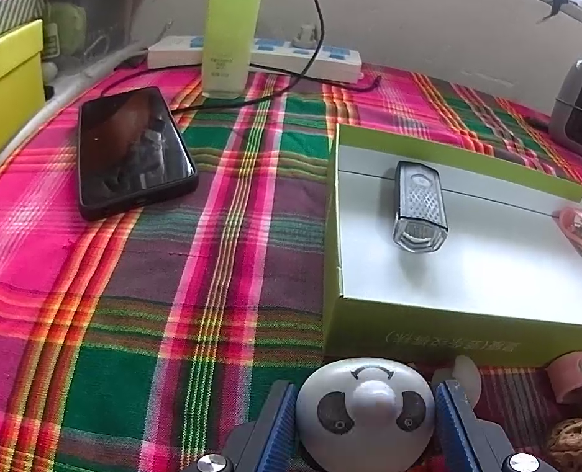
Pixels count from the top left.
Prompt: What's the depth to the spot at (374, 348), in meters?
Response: 0.140

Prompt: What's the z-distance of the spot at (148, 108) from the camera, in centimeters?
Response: 28.2

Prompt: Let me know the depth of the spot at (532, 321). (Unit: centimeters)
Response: 12.4

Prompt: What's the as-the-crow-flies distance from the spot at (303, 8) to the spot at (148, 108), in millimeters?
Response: 383

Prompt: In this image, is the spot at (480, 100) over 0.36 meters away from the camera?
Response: yep

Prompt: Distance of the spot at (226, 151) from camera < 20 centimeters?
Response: nope

